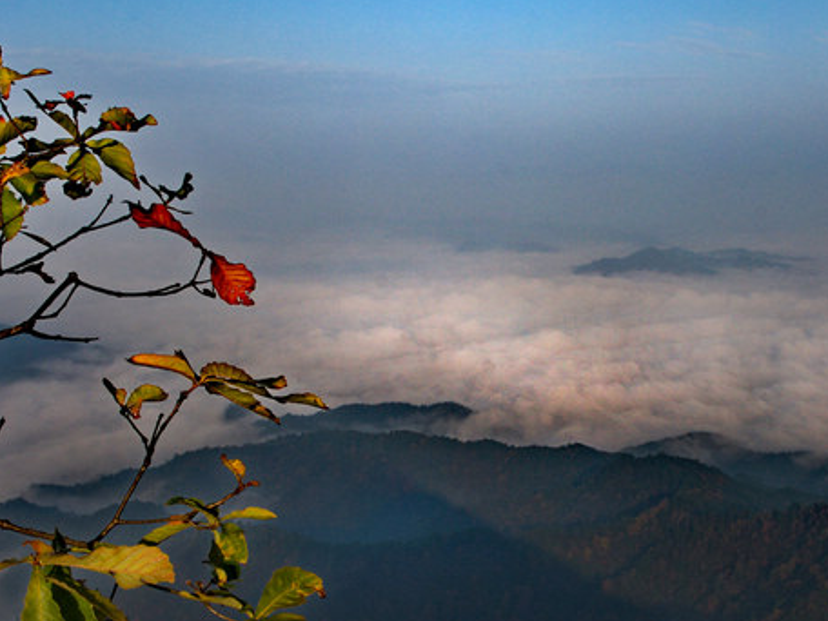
**Between the surface at (x=40, y=153) and the yellow leaf at pixel (x=124, y=563), how far is it?
[A] 116 mm
[B] 415 mm
[C] 219 mm
[D] 61 mm**
[B]

**What's the depth to the yellow leaf at pixel (x=124, y=563)?
[A] 2076 mm
[B] 468 mm
[C] 4375 mm
[D] 985 mm**
[D]

**distance from camera to the surface at (x=40, y=153)?
[A] 1190 mm
[B] 2612 mm
[C] 5732 mm**
[A]

